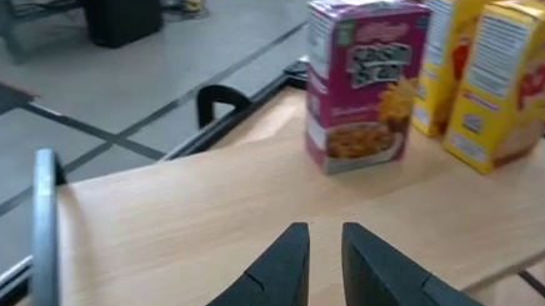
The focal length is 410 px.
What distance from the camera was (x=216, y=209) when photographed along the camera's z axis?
0.936 ft

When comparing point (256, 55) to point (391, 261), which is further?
point (256, 55)

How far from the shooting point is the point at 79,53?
326.7 centimetres

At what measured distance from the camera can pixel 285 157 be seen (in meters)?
0.335

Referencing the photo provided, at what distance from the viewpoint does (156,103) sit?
2.587 meters

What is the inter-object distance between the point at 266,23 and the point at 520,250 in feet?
12.677

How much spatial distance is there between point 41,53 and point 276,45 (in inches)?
72.33

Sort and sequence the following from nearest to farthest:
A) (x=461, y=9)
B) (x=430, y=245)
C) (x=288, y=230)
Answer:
(x=288, y=230) → (x=430, y=245) → (x=461, y=9)

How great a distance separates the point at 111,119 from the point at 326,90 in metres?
2.354

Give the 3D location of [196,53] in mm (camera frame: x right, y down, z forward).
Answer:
(-595, -790, 3289)

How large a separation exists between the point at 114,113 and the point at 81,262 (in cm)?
239.9

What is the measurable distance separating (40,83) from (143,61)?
70.3cm

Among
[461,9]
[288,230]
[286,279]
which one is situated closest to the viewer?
[286,279]

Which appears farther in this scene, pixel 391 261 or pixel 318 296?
pixel 318 296

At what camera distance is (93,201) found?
0.292 metres

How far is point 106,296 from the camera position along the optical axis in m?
0.225

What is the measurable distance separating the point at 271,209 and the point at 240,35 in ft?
11.540

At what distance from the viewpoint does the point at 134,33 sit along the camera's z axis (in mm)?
3468

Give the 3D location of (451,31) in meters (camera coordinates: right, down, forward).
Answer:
(0.139, -0.093, 0.309)

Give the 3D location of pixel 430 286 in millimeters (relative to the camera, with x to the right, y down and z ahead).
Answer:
(27, 23, 67)

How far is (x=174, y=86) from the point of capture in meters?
2.776

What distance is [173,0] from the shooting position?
410.8 cm

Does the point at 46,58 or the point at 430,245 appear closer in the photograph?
the point at 430,245
